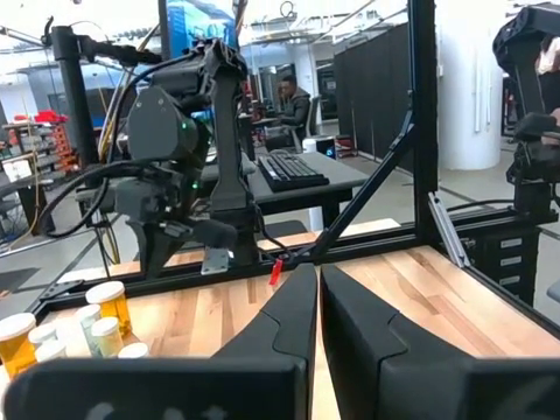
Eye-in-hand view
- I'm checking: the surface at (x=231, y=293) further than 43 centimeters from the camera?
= Yep
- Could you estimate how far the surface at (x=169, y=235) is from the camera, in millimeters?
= 461
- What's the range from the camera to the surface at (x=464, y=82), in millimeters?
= 3734
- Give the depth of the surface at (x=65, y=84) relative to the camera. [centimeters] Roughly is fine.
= 91
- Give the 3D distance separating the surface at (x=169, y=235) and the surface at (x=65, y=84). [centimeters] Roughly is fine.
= 68
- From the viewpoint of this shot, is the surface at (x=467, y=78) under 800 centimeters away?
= Yep
